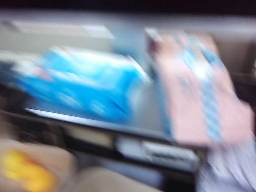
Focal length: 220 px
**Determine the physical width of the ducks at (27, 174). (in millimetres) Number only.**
49

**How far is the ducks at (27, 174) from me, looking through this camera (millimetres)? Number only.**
387

